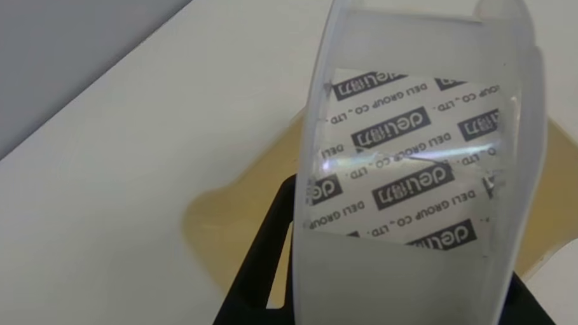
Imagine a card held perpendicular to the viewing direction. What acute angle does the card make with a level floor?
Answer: 21 degrees
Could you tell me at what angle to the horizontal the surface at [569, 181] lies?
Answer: 43 degrees
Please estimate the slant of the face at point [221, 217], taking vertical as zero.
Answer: 47 degrees
